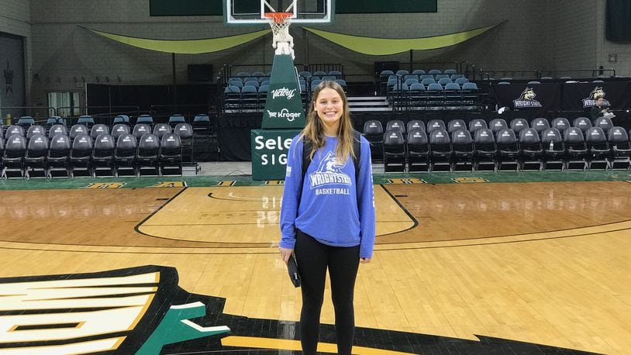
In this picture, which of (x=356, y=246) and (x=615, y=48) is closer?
(x=356, y=246)

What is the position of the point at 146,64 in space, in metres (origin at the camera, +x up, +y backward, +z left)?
(3.89, -23.00, 5.84)

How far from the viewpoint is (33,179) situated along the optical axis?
1314 cm

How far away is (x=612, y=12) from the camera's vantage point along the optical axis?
1917cm

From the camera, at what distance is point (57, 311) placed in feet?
16.1

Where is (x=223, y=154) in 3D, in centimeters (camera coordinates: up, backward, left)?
(55, -1606, 221)

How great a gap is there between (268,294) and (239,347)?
1.14 metres

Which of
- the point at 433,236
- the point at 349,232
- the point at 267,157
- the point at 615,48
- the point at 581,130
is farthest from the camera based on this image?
the point at 615,48

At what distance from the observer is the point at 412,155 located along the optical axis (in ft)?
44.4

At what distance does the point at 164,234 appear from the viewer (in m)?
7.78

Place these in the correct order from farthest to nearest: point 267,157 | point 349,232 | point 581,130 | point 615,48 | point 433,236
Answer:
1. point 615,48
2. point 581,130
3. point 267,157
4. point 433,236
5. point 349,232

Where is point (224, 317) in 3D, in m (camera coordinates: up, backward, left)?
(-0.99, -4.73, 0.65)

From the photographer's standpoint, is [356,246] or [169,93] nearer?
[356,246]

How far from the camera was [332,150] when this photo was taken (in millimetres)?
3318

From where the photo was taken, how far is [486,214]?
8859mm

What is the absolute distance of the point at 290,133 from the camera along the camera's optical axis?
38.1ft

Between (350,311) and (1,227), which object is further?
(1,227)

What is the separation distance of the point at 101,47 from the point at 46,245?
1707 cm

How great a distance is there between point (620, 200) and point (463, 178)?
3257 mm

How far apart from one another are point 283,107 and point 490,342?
806cm

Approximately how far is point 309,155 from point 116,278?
3189 mm

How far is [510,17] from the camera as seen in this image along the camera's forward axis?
2269cm

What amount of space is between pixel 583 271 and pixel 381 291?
76.0 inches
